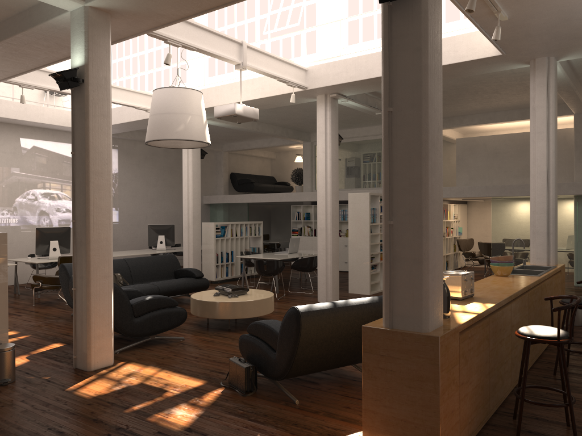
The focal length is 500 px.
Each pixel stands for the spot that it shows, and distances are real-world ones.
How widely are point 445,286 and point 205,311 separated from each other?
5546 millimetres

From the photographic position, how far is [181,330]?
368 inches

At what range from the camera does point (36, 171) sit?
16217 mm

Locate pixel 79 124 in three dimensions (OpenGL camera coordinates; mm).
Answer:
(-2918, 1296, -6946)

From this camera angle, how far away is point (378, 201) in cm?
1377

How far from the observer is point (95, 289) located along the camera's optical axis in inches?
274

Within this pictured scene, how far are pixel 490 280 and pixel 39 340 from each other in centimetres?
742

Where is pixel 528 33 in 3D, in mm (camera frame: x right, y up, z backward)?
(3768, 2937, -8003)

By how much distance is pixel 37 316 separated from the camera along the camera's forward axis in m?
10.7

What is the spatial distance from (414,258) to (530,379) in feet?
11.7

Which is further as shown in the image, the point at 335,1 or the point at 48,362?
the point at 335,1

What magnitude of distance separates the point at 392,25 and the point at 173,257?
9.92m

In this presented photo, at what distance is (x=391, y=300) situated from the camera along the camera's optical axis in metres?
4.23

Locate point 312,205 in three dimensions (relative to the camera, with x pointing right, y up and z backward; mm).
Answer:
(836, 479, -19774)

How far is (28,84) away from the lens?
11079mm

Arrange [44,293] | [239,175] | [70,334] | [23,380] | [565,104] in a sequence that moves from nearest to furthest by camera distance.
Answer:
[23,380] → [70,334] → [44,293] → [565,104] → [239,175]

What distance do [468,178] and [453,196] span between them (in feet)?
5.20

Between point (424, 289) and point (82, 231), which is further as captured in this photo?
point (82, 231)

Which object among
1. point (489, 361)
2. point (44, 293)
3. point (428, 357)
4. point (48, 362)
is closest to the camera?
point (428, 357)

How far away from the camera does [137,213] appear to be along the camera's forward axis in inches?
763

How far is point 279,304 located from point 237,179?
12.0 m

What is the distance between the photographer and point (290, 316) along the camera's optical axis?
5520 mm

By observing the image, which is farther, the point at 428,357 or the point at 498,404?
the point at 498,404
